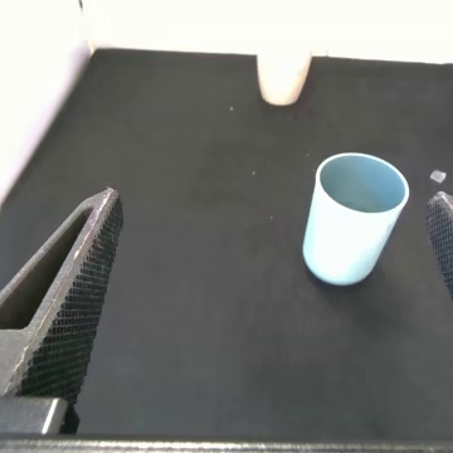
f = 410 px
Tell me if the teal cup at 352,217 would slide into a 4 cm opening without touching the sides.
No

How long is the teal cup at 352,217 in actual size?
~11.2 cm

